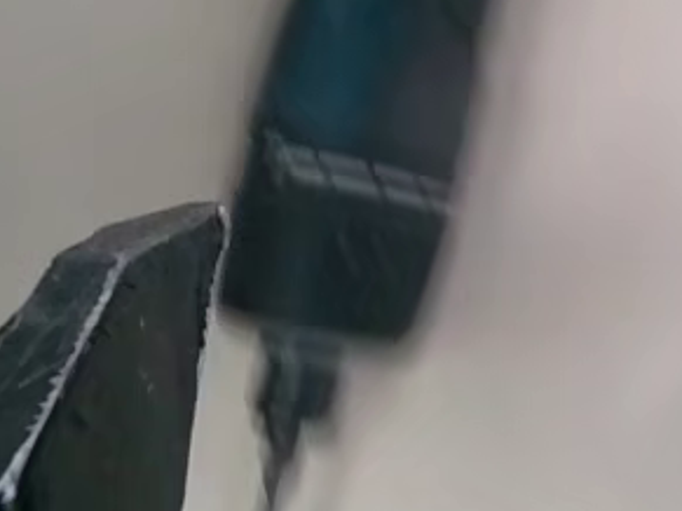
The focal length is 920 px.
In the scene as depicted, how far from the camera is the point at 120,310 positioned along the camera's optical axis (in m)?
0.076

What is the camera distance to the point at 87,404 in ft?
0.232

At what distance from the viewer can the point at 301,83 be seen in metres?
0.152

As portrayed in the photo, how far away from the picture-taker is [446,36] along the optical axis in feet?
0.515

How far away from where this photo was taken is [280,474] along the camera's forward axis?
17.9 cm

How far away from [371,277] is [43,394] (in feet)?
0.304

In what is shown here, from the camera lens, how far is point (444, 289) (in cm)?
17.7

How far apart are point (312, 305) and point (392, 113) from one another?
1.34 inches

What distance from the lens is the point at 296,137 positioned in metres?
0.152

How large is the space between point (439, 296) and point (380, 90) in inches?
1.77

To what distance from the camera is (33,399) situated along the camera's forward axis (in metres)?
0.067

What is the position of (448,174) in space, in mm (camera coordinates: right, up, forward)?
(19, 14, 160)

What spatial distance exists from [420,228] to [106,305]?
9.0cm

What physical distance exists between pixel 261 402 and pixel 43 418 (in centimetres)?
10.1

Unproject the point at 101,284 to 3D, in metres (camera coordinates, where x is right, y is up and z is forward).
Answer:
(-0.018, -0.002, 0.076)

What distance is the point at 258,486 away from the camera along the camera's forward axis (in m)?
0.184

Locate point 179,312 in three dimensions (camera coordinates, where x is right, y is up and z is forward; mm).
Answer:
(-15, -5, 90)
